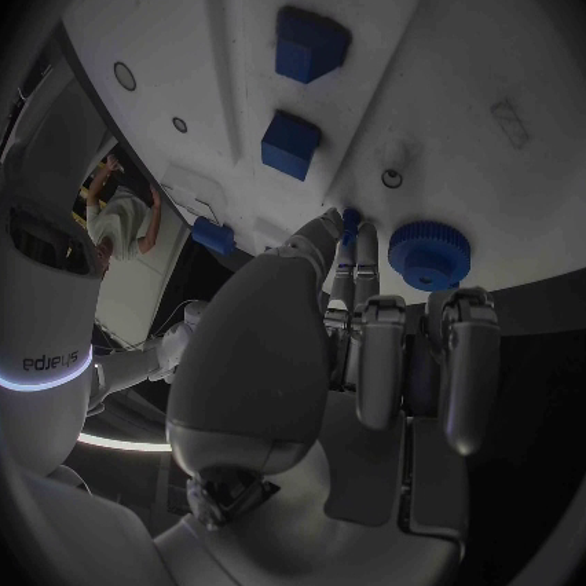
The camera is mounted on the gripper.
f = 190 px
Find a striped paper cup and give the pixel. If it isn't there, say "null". null
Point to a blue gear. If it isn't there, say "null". (429, 253)
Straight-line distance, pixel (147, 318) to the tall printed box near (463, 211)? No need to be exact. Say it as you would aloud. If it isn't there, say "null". null
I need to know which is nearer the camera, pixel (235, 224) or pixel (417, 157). pixel (417, 157)
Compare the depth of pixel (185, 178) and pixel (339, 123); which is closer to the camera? pixel (339, 123)
